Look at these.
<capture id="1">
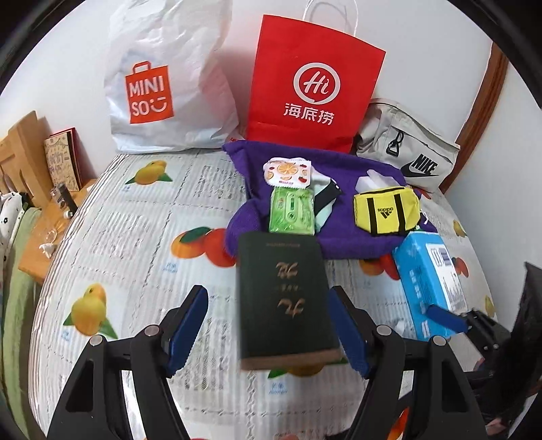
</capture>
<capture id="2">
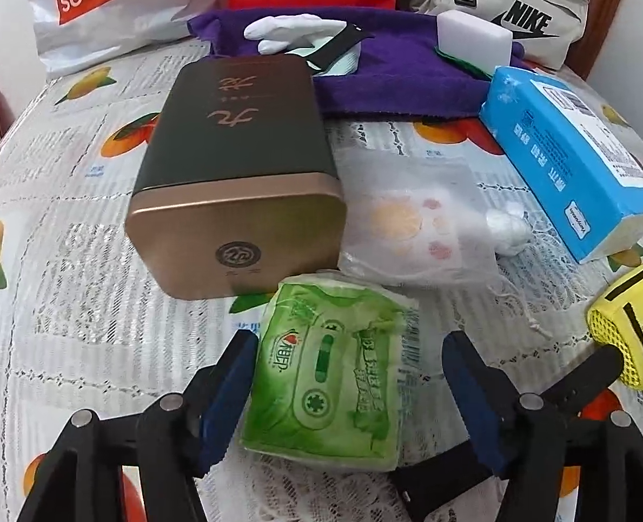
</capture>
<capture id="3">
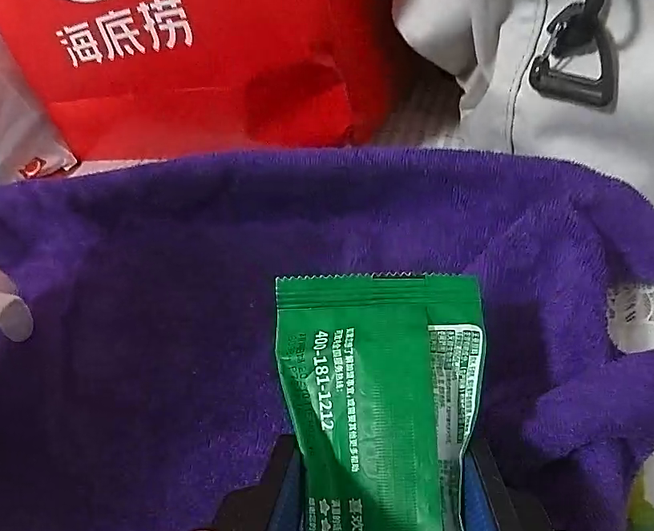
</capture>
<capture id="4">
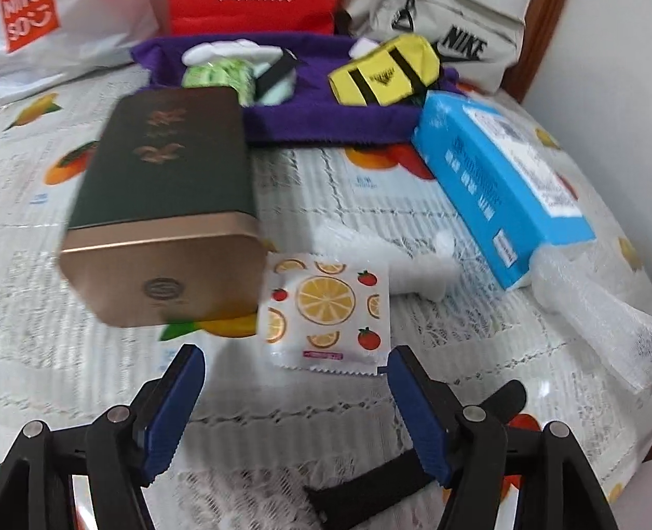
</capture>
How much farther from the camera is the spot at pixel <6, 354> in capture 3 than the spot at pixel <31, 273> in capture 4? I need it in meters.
0.086
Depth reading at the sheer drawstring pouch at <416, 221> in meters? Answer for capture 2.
0.162
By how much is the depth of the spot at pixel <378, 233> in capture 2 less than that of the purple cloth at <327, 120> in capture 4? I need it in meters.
0.058
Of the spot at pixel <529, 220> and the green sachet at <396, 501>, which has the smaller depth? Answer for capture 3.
green sachet at <396, 501>
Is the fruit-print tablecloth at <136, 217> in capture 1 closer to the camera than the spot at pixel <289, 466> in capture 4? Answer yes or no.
No.
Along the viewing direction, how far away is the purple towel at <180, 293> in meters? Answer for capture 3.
0.213
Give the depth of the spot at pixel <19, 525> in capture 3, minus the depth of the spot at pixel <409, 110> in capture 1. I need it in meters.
-0.167
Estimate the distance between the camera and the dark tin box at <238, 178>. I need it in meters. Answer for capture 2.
0.106
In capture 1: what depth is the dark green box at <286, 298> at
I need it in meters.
0.156
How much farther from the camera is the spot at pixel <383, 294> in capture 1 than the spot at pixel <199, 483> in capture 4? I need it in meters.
0.143
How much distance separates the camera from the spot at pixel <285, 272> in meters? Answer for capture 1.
0.169
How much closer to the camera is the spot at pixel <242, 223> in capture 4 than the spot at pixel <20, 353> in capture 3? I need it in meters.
0.108
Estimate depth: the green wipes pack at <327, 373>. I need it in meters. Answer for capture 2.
0.108
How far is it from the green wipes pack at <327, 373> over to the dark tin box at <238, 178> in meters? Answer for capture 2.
0.072
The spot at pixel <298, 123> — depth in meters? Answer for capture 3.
0.232
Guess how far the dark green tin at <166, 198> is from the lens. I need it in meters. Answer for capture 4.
0.102
